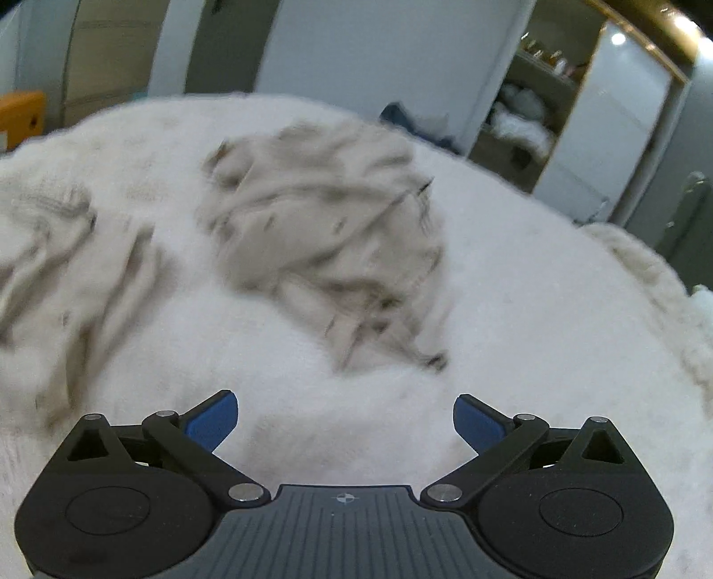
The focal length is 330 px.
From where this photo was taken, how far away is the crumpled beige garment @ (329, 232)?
0.262 m
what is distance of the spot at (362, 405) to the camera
0.224 m
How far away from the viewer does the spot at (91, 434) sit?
0.070 m
